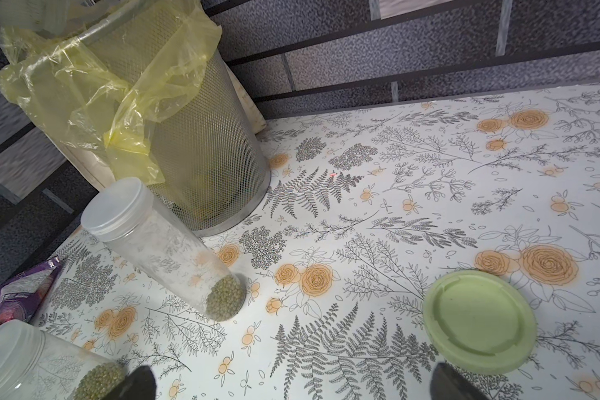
How much space is there between your fingertips and the jar at (128, 217)?
[A] 18.3 centimetres [B] 31.5 centimetres
=> A
In which lateral direction, left or right, does the pale green lid at (478, 313) sit relative to the gripper?
[A] right [B] left
=> A
What depth would a depth sensor at the camera report for the pale green lid at (478, 313)?
[A] 24.1 centimetres [B] 15.3 centimetres
=> A
